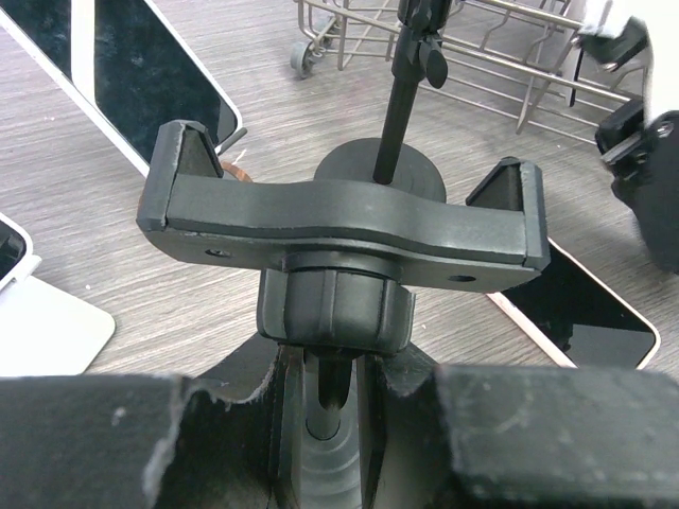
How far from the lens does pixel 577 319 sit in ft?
0.97

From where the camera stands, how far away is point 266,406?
64 millimetres

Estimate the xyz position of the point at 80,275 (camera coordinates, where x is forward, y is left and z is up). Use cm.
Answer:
(29.6, 18.7, -1.3)

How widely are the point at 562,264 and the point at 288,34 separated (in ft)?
1.24

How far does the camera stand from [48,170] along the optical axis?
0.34 m

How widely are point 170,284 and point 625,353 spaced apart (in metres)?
0.32

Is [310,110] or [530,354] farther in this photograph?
[310,110]

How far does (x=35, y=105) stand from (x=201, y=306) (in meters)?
0.27

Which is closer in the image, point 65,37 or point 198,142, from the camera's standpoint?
point 198,142

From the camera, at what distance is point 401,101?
0.27 metres

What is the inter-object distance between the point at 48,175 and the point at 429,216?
0.37 m

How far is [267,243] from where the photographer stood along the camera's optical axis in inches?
3.01

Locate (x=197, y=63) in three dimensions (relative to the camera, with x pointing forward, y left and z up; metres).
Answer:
(0.263, 0.091, 0.123)

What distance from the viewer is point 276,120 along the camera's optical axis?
395 mm

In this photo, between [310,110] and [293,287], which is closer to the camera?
[293,287]

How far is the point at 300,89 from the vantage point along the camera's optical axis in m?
0.42

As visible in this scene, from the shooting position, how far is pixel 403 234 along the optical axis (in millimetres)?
74
